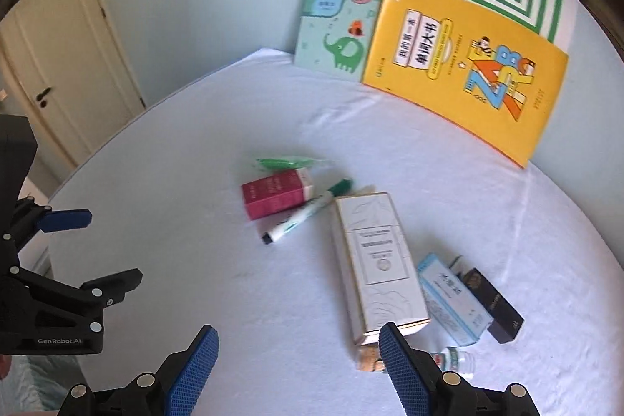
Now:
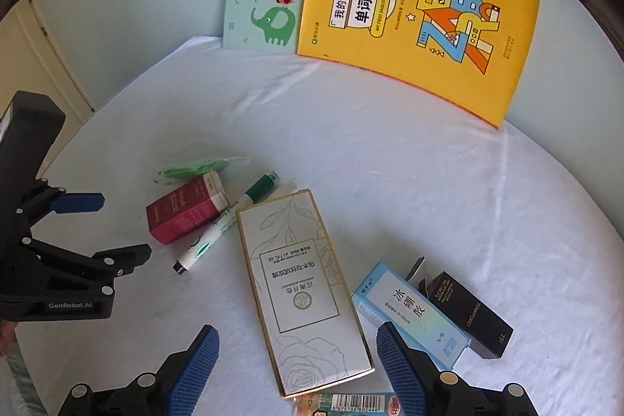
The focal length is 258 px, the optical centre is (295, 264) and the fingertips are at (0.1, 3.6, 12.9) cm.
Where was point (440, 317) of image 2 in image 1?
[471, 298]
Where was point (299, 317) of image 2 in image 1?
[381, 275]
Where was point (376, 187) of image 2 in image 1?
[426, 203]
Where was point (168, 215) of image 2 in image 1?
[264, 194]
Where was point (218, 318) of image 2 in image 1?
[297, 283]
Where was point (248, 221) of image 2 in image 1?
[344, 205]
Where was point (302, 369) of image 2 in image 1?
[381, 312]
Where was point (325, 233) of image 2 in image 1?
[399, 223]
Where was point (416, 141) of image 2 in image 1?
[458, 172]
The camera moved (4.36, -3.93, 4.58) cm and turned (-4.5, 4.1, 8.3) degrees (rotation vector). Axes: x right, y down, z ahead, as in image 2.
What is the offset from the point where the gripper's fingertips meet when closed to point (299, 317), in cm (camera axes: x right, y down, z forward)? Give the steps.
In image 1: (381, 275)
Lens distortion: small
Corrected for the turn = (381, 275) rotated by (4.5, -4.1, -8.3) degrees = (360, 244)
Parallax in y = 244 - 317 = -73 px
Pixels from centre = 244 - 264 = -20 px
Depth = (focal length · move down - pixels from centre · move ahead) / parallax = (258 · (-3.93) - (-20) · 4.58) / (-73) = (-1013.94 - (-91.6)) / (-73) = -922.34 / (-73) = 12.6 cm
Right of the camera = (x - centre x) · depth / focal length = (299 - 295) · 12.6 / 258 = 0.2 cm
Down from the camera = (y - centre y) · depth / focal length = (317 - 264) · 12.6 / 258 = 2.6 cm
From the fingertips = (right, down, depth) - fingertips = (0.2, 2.6, 12.6) - (0.1, 3.6, 12.9) = (0.1, -1.0, -0.3) cm
Between the fingers? maybe
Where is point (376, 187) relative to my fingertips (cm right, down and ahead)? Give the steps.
In image 1: (426, 203)
Lens distortion: too large to triangulate
Depth by eye ≈ 20.9 cm
Right of the camera ≈ 7.0 cm
Down from the camera ≈ -6.6 cm
From the fingertips = (right, down, depth) - fingertips = (7.0, -6.6, 20.9) - (0.1, 3.6, 12.9) = (6.9, -10.2, 8.0) cm
Between the fingers? no
